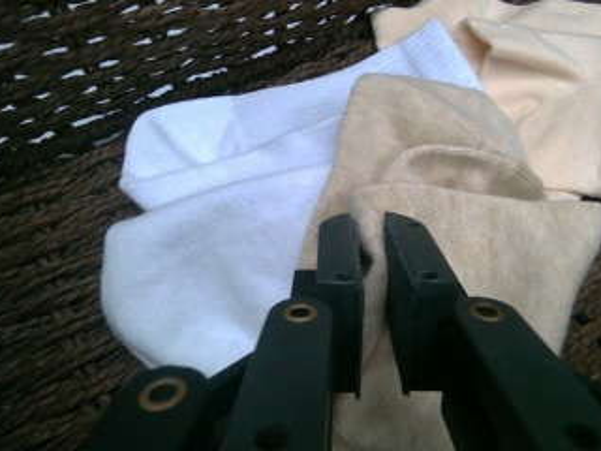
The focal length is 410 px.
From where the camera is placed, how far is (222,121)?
0.565ft

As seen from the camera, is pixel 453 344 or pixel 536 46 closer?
pixel 453 344

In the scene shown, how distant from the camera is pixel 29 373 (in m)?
0.141

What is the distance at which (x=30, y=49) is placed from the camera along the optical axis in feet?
0.470

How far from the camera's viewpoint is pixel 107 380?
5.47 inches

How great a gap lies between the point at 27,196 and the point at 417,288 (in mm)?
164

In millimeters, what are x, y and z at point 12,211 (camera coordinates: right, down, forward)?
(-113, -6, 167)

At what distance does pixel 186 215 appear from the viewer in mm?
139

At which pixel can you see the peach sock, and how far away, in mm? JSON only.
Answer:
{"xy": [573, 96], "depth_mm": 164}

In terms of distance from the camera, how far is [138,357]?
0.435 ft

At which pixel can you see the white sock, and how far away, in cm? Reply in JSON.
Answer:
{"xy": [211, 215], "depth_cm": 13.7}

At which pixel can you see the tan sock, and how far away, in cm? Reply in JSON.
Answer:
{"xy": [493, 254], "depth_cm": 9.7}

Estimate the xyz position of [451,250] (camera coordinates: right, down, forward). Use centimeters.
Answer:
(3.7, 0.6, 9.8)

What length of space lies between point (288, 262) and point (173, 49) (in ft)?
0.342

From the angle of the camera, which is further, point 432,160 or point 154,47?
point 154,47

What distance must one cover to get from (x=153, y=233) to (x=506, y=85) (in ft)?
0.506

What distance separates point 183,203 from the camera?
5.58 inches

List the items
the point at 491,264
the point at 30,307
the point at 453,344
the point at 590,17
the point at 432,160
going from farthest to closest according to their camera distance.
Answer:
the point at 590,17 > the point at 30,307 > the point at 432,160 > the point at 491,264 > the point at 453,344

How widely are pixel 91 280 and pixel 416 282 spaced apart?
128 millimetres

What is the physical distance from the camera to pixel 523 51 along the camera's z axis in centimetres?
16.5
